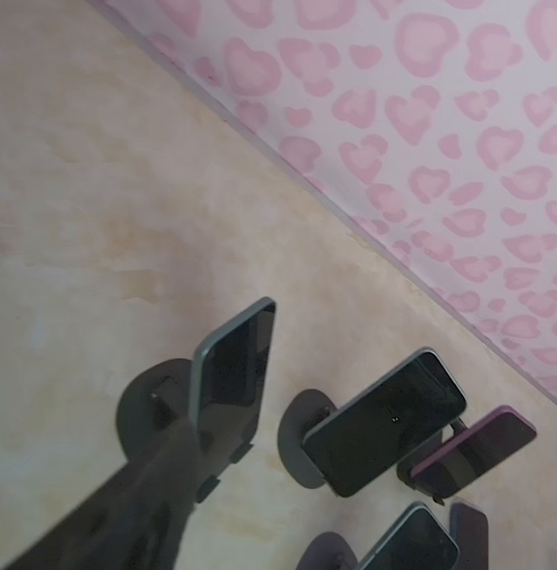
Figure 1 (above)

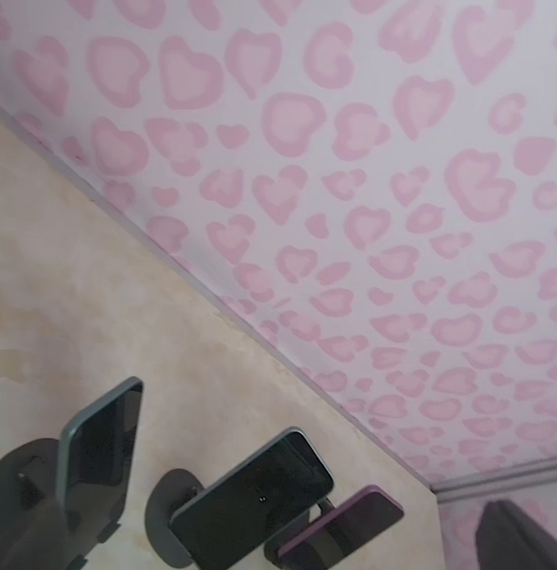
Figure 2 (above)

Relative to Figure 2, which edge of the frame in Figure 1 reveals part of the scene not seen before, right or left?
Left.
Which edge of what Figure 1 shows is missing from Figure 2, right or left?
Left.
